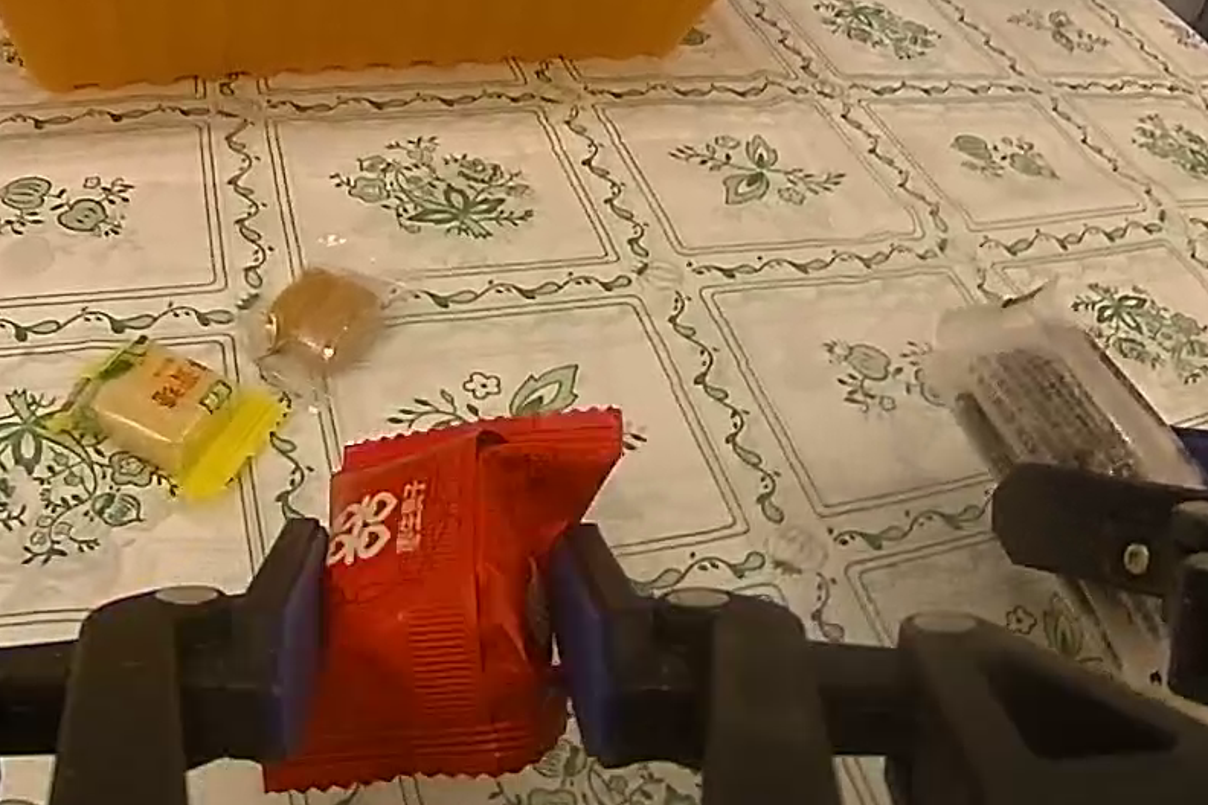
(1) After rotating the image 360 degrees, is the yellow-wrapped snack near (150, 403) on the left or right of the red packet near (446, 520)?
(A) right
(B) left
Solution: B
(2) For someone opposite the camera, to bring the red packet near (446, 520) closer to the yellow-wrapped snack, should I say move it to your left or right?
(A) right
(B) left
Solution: A
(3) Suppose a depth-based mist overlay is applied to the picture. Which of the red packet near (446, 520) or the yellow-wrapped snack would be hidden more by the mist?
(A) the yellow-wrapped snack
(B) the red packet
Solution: A
